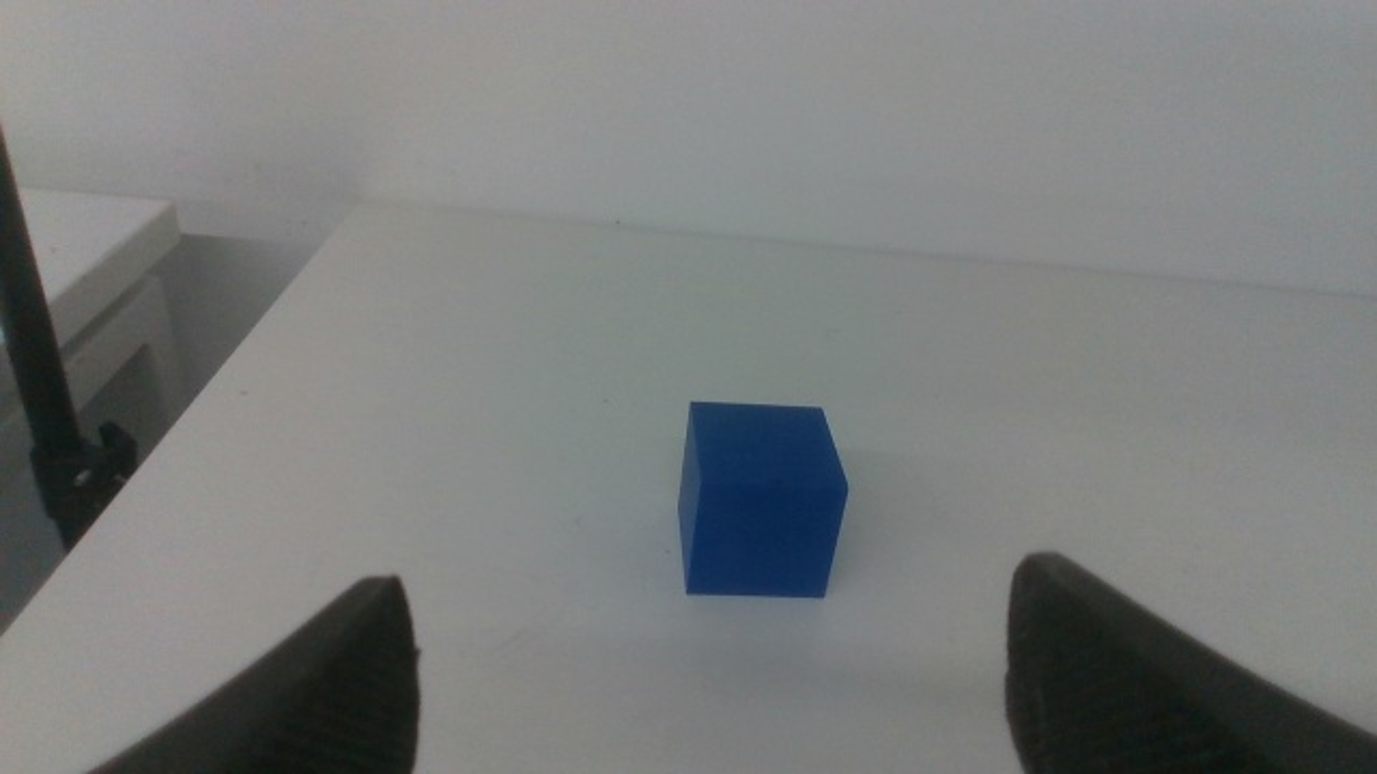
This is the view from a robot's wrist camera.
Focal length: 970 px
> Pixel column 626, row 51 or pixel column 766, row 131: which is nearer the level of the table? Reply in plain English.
The one that's lower is pixel column 766, row 131.
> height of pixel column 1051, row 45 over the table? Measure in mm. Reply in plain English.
Pixel column 1051, row 45 is 136 mm above the table.
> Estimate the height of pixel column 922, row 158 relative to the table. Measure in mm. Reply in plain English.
Relative to the table, the height of pixel column 922, row 158 is 64 mm.
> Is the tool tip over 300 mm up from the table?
no
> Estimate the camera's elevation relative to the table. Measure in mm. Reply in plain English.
The lens's height over the table is 240 mm.
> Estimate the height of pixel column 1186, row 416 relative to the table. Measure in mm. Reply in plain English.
Pixel column 1186, row 416 is 0 mm above the table.
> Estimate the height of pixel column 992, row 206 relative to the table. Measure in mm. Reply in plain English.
Pixel column 992, row 206 is 37 mm above the table.
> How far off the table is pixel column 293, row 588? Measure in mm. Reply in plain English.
Relative to the table, the height of pixel column 293, row 588 is 0 mm.
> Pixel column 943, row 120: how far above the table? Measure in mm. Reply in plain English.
Measured up from the table, pixel column 943, row 120 is at 88 mm.
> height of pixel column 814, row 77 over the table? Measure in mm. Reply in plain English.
Pixel column 814, row 77 is 107 mm above the table.
